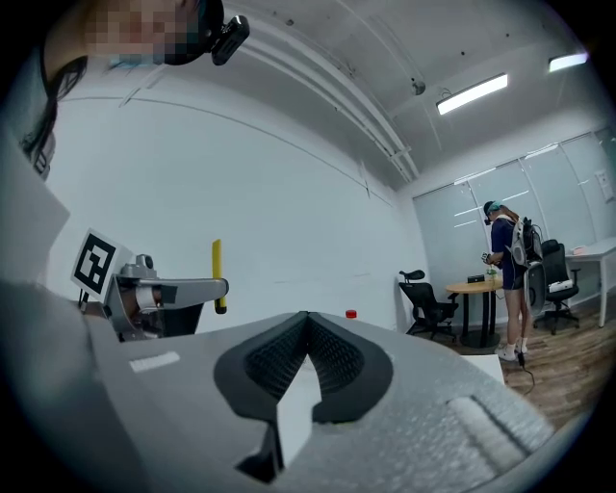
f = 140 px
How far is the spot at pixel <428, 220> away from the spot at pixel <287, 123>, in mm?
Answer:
approx. 2557 mm
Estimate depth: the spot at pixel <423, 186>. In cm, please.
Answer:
approx. 215 cm
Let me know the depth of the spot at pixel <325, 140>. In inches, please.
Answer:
approx. 58 in
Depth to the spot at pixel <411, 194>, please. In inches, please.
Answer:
approx. 91 in
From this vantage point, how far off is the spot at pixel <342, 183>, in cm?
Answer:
approx. 139 cm
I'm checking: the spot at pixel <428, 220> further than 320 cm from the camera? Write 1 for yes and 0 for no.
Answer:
0
